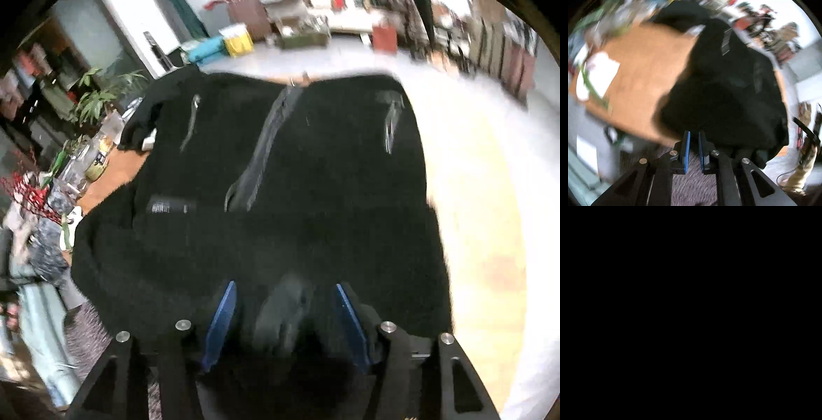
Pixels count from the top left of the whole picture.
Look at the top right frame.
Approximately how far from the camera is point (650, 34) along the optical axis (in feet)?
0.886

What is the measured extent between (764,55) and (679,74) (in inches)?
20.71

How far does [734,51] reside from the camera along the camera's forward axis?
0.316 metres

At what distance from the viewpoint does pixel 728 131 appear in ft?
0.727

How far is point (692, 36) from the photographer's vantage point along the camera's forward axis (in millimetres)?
305

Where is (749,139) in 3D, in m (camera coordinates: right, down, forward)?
(0.157, 0.085, 0.233)

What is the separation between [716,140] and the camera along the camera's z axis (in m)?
0.206

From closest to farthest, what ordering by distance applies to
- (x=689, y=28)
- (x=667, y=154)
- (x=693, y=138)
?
(x=667, y=154) < (x=693, y=138) < (x=689, y=28)

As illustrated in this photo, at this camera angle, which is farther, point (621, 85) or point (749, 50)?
point (749, 50)

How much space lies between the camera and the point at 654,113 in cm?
22.7

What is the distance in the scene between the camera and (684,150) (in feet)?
0.284

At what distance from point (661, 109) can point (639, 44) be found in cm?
25.5

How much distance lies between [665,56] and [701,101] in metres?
0.190

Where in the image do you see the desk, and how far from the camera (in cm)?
[644, 66], 24.8 cm

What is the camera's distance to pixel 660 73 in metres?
0.257

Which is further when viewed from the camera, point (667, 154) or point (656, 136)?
point (656, 136)

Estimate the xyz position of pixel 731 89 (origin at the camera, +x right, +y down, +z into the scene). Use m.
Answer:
(0.104, -0.053, 0.252)

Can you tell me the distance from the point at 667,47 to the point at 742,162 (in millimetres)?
352
